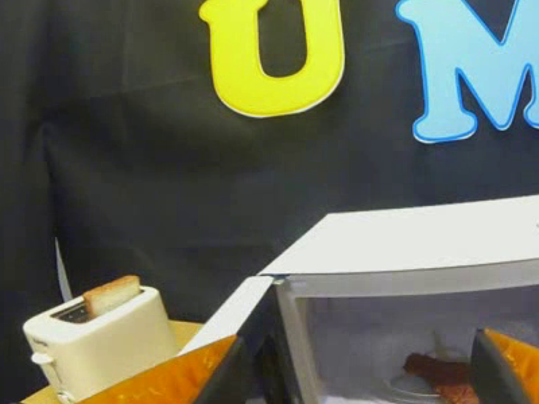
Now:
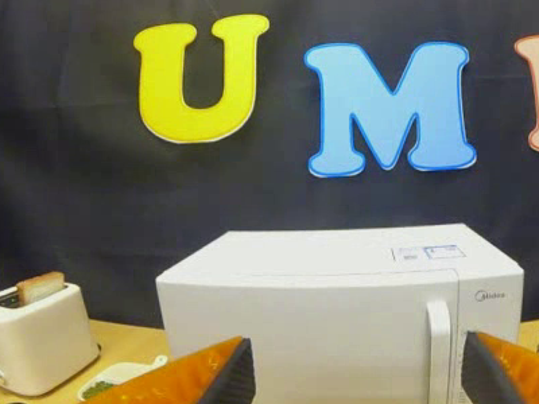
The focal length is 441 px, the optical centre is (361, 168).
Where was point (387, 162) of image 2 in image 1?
[501, 121]
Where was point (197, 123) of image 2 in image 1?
[280, 93]
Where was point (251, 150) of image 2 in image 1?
[345, 118]
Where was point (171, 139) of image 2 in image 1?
[253, 114]
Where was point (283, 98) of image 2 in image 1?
[376, 59]
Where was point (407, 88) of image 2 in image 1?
[515, 36]
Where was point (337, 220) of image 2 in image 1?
[453, 192]
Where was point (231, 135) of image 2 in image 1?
[320, 103]
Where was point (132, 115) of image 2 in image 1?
[206, 92]
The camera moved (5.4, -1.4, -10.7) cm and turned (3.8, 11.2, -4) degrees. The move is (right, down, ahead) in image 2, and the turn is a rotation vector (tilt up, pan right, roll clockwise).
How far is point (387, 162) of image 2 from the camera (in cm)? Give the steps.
Match in image 1: (501, 121)
Lens distortion: too large to triangulate
Depth ≈ 88.6 cm
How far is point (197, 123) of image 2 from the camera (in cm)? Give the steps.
Match in image 1: (280, 93)
Lens distortion: too large to triangulate
Depth ≈ 87.6 cm
